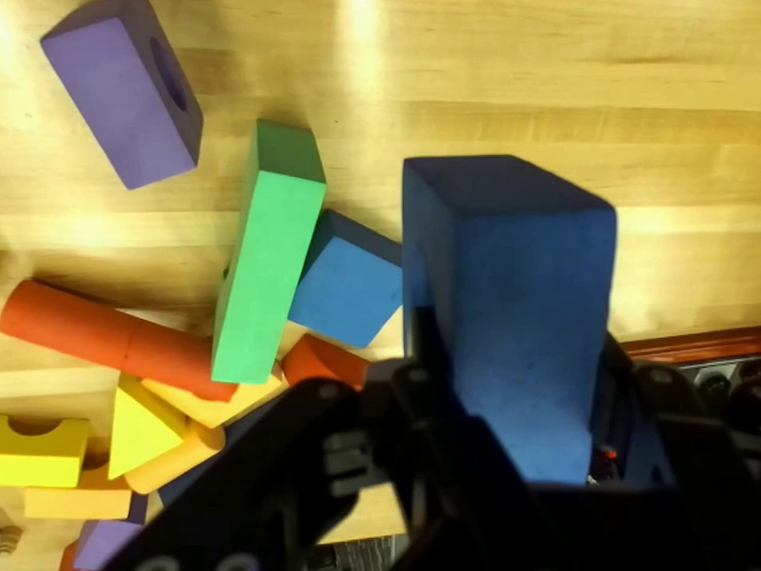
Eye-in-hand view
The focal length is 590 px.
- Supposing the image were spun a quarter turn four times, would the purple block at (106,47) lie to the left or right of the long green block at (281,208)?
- Left.
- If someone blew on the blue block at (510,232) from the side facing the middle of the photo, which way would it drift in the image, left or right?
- Right.
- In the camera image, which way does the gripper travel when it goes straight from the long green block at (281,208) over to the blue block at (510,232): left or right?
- Right.
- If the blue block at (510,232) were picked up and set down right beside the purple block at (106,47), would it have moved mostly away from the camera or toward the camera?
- Away from the camera.
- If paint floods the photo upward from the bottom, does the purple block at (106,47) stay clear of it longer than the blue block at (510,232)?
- Yes.
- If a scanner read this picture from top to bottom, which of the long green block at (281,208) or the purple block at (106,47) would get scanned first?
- The purple block.
